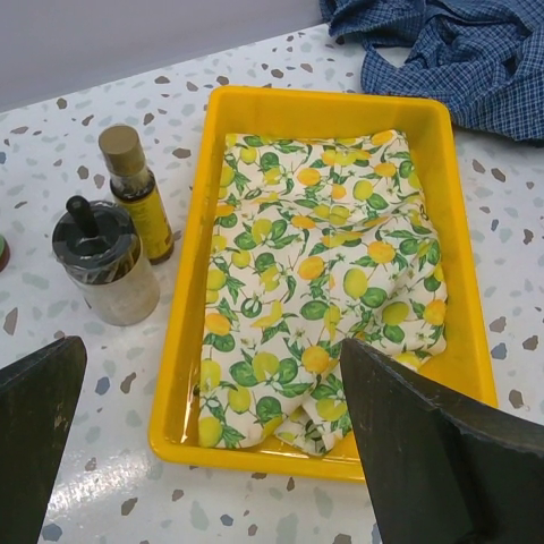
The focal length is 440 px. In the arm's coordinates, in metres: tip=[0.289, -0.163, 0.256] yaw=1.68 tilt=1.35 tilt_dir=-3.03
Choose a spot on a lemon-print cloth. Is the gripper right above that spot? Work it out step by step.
Lemon-print cloth: pixel (320, 273)
Where the gripper would land: (231, 444)
Error right in the picture ≈ 0.076 m
Error up in the picture ≈ 0.130 m
Picture right, in the arm's axes = (cos(yaw), sin(yaw)) = (cos(1.68), sin(1.68)) = (-0.109, 0.994)
Picture up, in the arm's axes = (-sin(yaw), cos(yaw)) = (-0.994, -0.109)
Move = error right * picture right + error up * picture up = 0.076 * (-0.109, 0.994) + 0.130 * (-0.994, -0.109) = (-0.138, 0.061) m
New position = tip + move = (0.289, -0.163) + (-0.138, 0.061) = (0.151, -0.102) m
Distance to move = sqrt((-0.138)^2 + 0.061^2) = 0.151 m
Lined up (within 0.02 m)? 0.151 >= 0.02, so no
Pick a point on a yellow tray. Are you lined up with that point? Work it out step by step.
Yellow tray: pixel (320, 108)
Where the gripper would land: (231, 444)
Error right in the picture ≈ 0.096 m
Error up in the picture ≈ 0.334 m
Picture right, in the arm's axes = (cos(yaw), sin(yaw)) = (cos(1.68), sin(1.68)) = (-0.109, 0.994)
Picture up, in the arm's axes = (-sin(yaw), cos(yaw)) = (-0.994, -0.109)
Move = error right * picture right + error up * picture up = 0.096 * (-0.109, 0.994) + 0.334 * (-0.994, -0.109) = (-0.342, 0.059) m
New position = tip + move = (0.289, -0.163) + (-0.342, 0.059) = (-0.053, -0.104) m
Distance to move = sqrt((-0.342)^2 + 0.059^2) = 0.347 m
Lined up (within 0.02 m)? 0.347 >= 0.02, so no
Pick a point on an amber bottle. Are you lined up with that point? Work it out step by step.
Amber bottle: pixel (136, 193)
Where the gripper would land: (231, 444)
Error right in the picture ≈ -0.071 m
Error up in the picture ≈ 0.175 m
Picture right, in the arm's axes = (cos(yaw), sin(yaw)) = (cos(1.68), sin(1.68)) = (-0.109, 0.994)
Picture up, in the arm's axes = (-sin(yaw), cos(yaw)) = (-0.994, -0.109)
Move = error right * picture right + error up * picture up = -0.071 * (-0.109, 0.994) + 0.175 * (-0.994, -0.109) = (-0.166, -0.090) m
New position = tip + move = (0.289, -0.163) + (-0.166, -0.090) = (0.123, -0.253) m
Distance to move = sqrt((-0.166)^2 + (-0.090)^2) = 0.189 m
Lined up (within 0.02 m)? 0.189 >= 0.02, so no
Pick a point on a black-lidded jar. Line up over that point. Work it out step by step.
Black-lidded jar: pixel (105, 261)
Where the gripper would land: (231, 444)
Error right in the picture ≈ -0.087 m
Error up in the picture ≈ 0.113 m
Picture right, in the arm's axes = (cos(yaw), sin(yaw)) = (cos(1.68), sin(1.68)) = (-0.109, 0.994)
Picture up, in the arm's axes = (-sin(yaw), cos(yaw)) = (-0.994, -0.109)
Move = error right * picture right + error up * picture up = -0.087 * (-0.109, 0.994) + 0.113 * (-0.994, -0.109) = (-0.103, -0.099) m
New position = tip + move = (0.289, -0.163) + (-0.103, -0.099) = (0.186, -0.262) m
Distance to move = sqrt((-0.103)^2 + (-0.099)^2) = 0.143 m
Lined up to begin with (within 0.02 m)? 0.143 >= 0.02, so no
